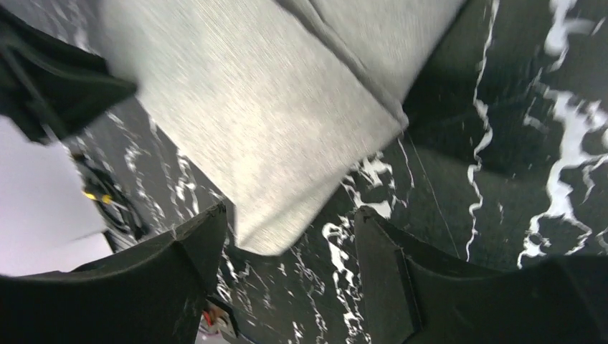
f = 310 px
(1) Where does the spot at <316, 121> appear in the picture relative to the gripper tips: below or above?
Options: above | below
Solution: above
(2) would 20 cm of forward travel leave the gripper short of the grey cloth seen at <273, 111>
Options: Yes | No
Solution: No
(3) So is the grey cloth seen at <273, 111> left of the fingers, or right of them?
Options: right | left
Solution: left
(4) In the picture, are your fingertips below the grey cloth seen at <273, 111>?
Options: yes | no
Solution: yes
